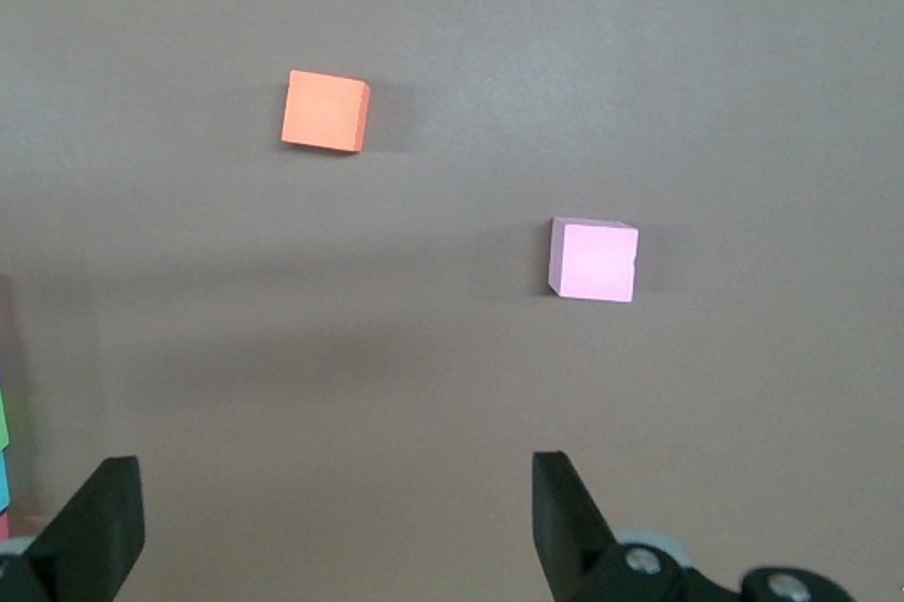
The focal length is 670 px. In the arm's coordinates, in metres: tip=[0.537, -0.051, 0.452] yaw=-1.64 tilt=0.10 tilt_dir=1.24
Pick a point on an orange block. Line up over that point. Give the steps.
Orange block: pixel (328, 105)
Going straight down, the gripper lands at: (414, 240)
Gap right in the image ≈ -0.067 m
Gap up in the image ≈ 0.120 m
Image right, in the arm's axes = (cos(yaw), sin(yaw)) = (cos(-1.64), sin(-1.64)) = (-0.069, -0.998)
Image up, in the arm's axes = (-sin(yaw), cos(yaw)) = (0.998, -0.069)
Move = gap right * image right + gap up * image up = -0.067 * (-0.069, -0.998) + 0.120 * (0.998, -0.069) = (0.124, 0.059) m
New position = tip + move = (0.537, -0.051) + (0.124, 0.059) = (0.661, 0.008) m
Length of the move = sqrt(0.124^2 + 0.059^2) = 0.137 m
Lined up before moving (within 0.02 m)? 0.137 >= 0.02, so no
